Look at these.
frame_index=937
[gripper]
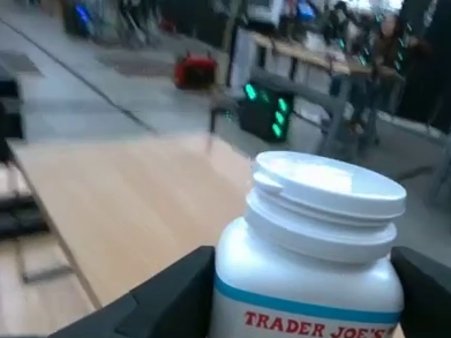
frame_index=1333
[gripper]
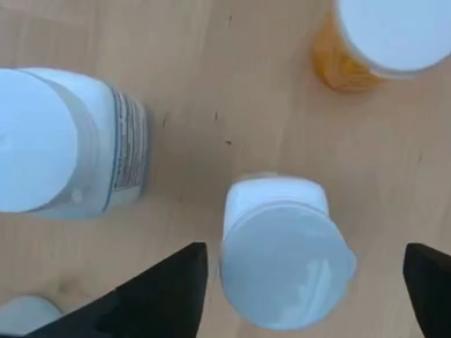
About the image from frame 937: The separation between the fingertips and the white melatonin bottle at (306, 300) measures one inch.
